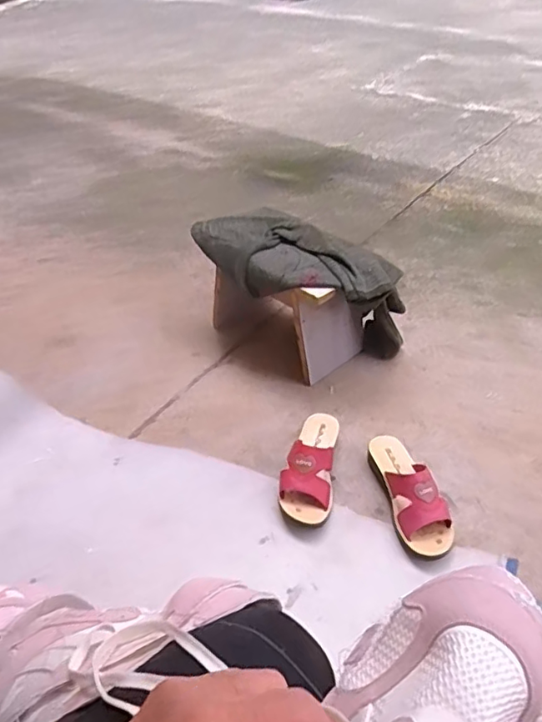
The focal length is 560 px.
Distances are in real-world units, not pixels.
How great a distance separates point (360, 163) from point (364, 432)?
128.8 centimetres

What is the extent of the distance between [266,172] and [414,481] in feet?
4.496

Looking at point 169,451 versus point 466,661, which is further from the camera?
point 169,451

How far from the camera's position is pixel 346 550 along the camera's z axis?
2.818 feet

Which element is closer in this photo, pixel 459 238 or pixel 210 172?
pixel 459 238

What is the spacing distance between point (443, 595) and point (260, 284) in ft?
2.608

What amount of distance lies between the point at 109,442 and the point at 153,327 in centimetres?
34.6

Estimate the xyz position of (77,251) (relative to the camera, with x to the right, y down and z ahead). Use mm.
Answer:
(-542, -308, 1584)

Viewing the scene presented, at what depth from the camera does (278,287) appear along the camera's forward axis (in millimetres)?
1023

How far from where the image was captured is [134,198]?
181.3 cm

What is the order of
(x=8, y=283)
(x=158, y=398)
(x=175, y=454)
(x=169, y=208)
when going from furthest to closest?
1. (x=169, y=208)
2. (x=8, y=283)
3. (x=158, y=398)
4. (x=175, y=454)

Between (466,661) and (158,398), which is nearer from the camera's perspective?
(466,661)

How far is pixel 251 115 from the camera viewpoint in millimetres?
2338

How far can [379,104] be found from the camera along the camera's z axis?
254.7 centimetres

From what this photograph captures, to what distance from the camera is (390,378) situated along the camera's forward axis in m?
1.140

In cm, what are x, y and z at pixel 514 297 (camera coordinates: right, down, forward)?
(58.7, -15.4, 135.7)

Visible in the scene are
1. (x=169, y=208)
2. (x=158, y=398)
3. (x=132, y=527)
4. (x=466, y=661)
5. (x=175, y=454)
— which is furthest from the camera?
(x=169, y=208)

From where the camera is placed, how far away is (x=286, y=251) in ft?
3.579

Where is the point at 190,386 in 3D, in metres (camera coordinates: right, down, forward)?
(-0.164, 0.052, 1.150)

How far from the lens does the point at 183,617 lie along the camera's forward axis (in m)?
0.387

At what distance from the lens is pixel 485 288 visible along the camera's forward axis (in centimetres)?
139.5

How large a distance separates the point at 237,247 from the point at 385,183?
95.7 cm

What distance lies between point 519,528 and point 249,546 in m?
0.424
